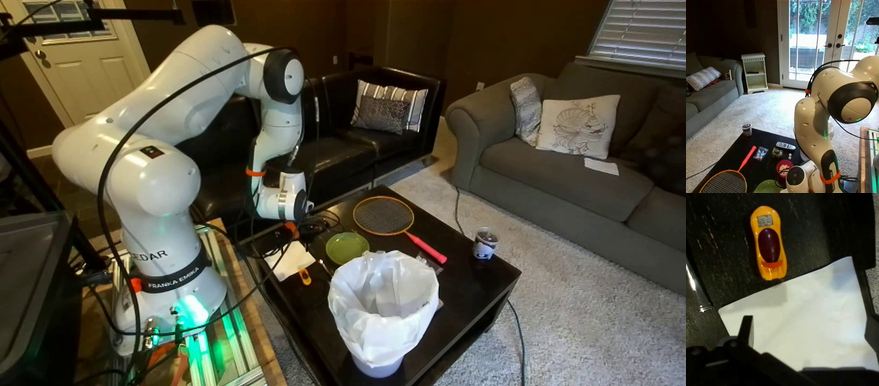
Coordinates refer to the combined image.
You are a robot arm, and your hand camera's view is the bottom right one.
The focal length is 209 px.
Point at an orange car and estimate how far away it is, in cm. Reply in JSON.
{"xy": [769, 244], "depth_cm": 20.8}
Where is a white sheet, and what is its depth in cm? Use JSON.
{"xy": [812, 319], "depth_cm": 25.4}
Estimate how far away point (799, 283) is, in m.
0.241
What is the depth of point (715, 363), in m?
0.111
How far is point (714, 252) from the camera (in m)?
0.223
